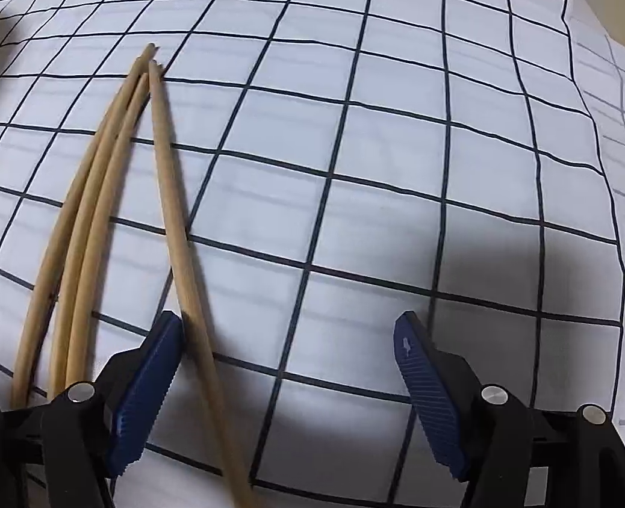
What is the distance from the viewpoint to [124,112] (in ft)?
0.488

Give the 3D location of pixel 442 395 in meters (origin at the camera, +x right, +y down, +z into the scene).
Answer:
(0.031, 0.034, 0.080)

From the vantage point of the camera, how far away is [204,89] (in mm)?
157

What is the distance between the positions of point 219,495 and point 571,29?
12.85 inches

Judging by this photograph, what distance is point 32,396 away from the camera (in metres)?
0.107

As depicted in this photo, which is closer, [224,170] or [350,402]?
[350,402]

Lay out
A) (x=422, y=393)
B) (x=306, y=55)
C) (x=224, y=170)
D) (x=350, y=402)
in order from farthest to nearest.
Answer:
(x=306, y=55) > (x=224, y=170) > (x=350, y=402) > (x=422, y=393)

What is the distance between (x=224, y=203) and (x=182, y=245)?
0.076 feet

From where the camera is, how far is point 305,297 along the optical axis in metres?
0.127

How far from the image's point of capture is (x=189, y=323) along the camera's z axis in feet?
0.390

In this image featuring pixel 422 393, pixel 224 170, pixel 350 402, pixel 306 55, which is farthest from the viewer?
pixel 306 55

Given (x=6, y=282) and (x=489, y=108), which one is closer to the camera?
(x=6, y=282)

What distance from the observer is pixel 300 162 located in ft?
0.474

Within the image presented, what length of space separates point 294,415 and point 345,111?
12.4 centimetres

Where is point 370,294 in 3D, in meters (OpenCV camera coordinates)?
(0.020, 0.014, 0.128)

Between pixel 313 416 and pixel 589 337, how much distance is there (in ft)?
0.379

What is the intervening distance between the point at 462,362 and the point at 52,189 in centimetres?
17.5

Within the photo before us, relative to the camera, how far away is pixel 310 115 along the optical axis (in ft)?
0.500

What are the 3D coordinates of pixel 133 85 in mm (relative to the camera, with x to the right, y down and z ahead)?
(-88, -84, 155)

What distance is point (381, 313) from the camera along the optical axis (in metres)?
0.126

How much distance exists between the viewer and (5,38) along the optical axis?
0.598ft

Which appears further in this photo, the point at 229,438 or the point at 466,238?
the point at 466,238

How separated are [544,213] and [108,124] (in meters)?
0.198
